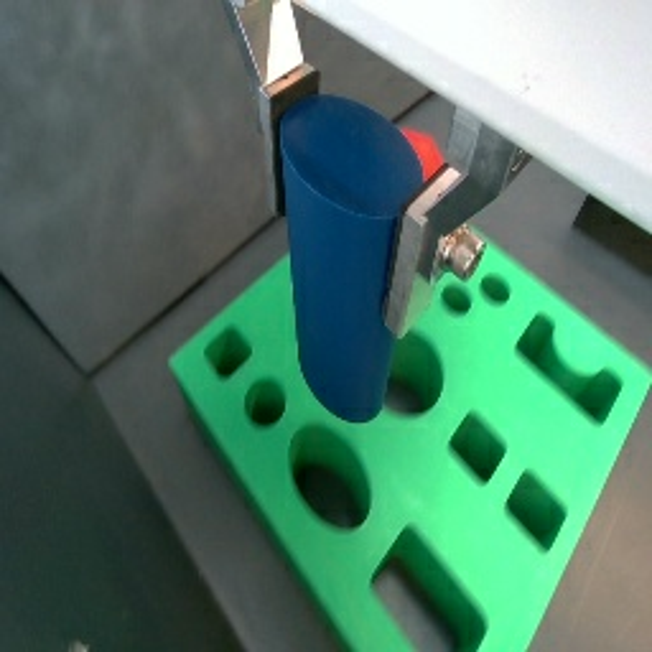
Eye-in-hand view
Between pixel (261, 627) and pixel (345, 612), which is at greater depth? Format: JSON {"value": "pixel (261, 627)"}
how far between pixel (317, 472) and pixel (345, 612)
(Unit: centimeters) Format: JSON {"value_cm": 8.8}
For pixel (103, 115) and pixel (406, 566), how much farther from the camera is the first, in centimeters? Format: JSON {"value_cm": 5.8}
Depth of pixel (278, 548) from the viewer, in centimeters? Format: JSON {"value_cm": 24.8}
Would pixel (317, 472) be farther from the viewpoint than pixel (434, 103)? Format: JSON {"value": false}
